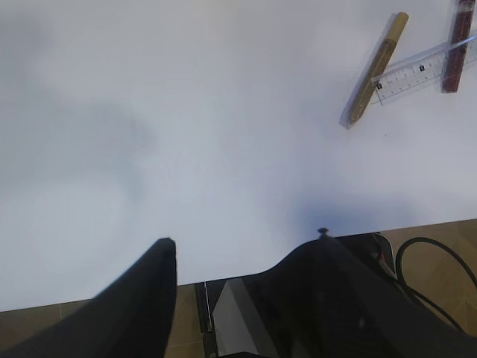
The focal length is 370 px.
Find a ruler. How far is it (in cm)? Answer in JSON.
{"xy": [405, 77], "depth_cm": 38.3}
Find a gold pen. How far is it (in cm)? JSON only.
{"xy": [388, 46], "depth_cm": 37.0}
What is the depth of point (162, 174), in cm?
34.8
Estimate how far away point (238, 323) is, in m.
0.813
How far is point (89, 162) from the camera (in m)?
0.339
